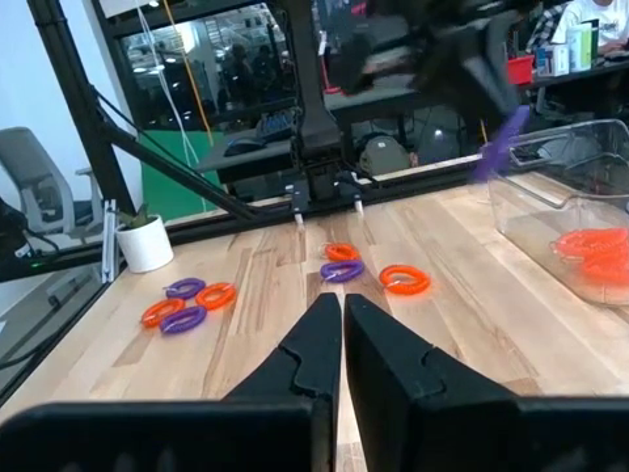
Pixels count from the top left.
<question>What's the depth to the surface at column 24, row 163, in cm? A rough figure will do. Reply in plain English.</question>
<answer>From where the picture was taken, the surface at column 24, row 163 is about 235cm away.</answer>
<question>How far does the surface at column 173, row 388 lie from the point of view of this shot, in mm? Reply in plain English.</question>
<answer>From where the picture was taken, the surface at column 173, row 388 is about 387mm away.</answer>
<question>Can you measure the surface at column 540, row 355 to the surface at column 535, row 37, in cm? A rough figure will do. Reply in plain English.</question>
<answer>Measured in 3D, the distance from the surface at column 540, row 355 to the surface at column 535, row 37 is 228cm.</answer>
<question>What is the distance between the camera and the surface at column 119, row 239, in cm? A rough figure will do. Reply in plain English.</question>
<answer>The estimated depth of the surface at column 119, row 239 from the camera is 67cm.</answer>
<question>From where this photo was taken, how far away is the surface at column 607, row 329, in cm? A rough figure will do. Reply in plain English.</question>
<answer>In this image, the depth of the surface at column 607, row 329 is roughly 34cm.</answer>
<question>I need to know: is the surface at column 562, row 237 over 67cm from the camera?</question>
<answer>No</answer>
